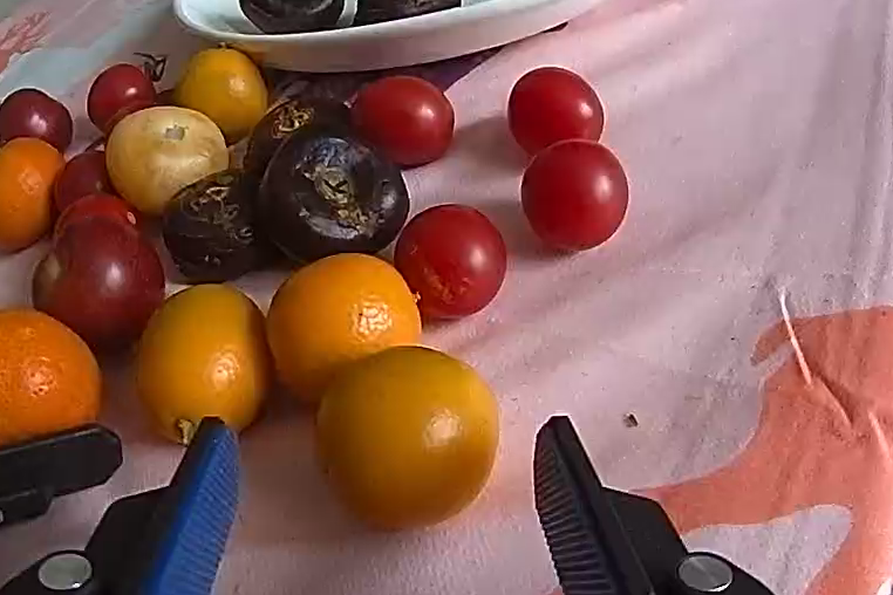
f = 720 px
If the image is rotated 180 degrees, which side of the cherry tomato located at 575,191 does the dark fruit located at 335,191 end up on: right or left? Right.
To separate the cherry tomato located at 575,191 from the dark fruit located at 335,191 by inserting the gripper between them, on which side of the cherry tomato located at 575,191 does it enter in the image, left or right? Left.
